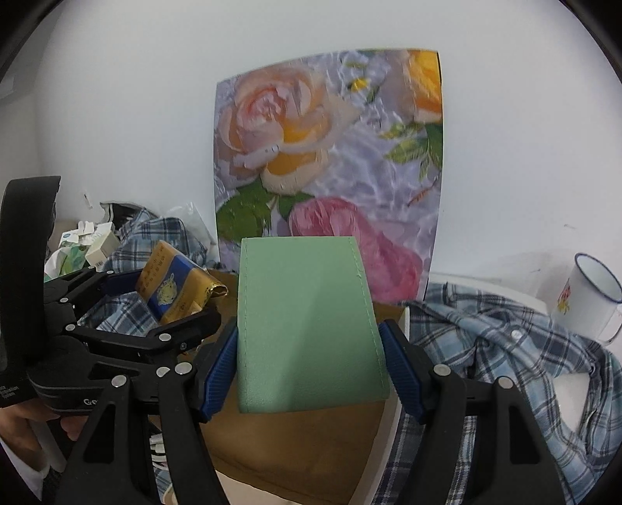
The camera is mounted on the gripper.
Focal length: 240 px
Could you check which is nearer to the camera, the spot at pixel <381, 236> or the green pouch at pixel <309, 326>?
The green pouch at pixel <309, 326>
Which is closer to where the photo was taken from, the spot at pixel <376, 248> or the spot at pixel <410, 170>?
The spot at pixel <410, 170>
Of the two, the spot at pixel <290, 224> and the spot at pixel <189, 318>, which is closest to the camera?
The spot at pixel <189, 318>
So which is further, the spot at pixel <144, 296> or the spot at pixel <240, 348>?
The spot at pixel <144, 296>
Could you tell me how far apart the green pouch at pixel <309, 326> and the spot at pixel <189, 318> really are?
72mm
